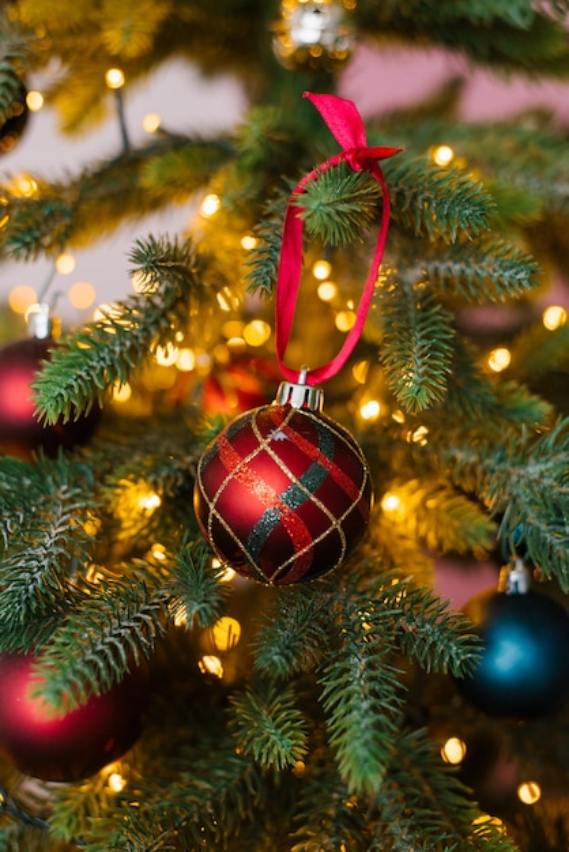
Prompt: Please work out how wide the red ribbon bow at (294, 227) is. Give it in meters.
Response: 0.035 m

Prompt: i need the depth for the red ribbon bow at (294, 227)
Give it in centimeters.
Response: 40.9 cm

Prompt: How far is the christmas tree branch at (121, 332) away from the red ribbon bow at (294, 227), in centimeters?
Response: 7.2 cm

